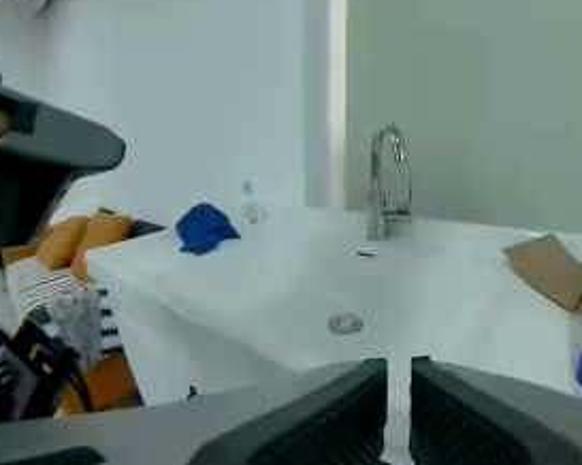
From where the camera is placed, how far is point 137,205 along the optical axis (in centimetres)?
175.8

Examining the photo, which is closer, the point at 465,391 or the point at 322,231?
the point at 465,391

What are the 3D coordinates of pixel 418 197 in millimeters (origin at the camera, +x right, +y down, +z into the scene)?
(359, -98, 850)

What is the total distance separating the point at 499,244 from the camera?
0.537 m

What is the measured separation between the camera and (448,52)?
687 mm

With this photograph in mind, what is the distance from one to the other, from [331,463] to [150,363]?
766 millimetres

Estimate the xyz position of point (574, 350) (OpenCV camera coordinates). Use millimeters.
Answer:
(304, 146, 256)

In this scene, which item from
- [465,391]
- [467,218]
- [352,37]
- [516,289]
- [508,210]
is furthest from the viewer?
[352,37]

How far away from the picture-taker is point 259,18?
890mm

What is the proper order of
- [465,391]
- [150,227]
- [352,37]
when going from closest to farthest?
1. [465,391]
2. [352,37]
3. [150,227]

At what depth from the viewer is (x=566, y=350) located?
262 millimetres

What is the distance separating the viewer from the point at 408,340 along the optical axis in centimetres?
35.0

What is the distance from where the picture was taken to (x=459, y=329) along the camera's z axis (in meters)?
0.353

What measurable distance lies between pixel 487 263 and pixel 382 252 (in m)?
0.222

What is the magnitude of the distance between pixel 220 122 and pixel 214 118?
4.4 cm

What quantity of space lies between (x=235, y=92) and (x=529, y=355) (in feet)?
3.461

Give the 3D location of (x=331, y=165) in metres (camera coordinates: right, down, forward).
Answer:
(0.121, -0.210, 0.987)

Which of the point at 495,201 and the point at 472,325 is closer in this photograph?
the point at 472,325

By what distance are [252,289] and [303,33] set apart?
27.06 inches

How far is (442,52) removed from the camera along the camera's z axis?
27.55 inches

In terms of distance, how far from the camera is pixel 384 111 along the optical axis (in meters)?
0.859

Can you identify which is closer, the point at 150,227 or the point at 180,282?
the point at 180,282

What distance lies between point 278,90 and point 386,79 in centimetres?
32.0
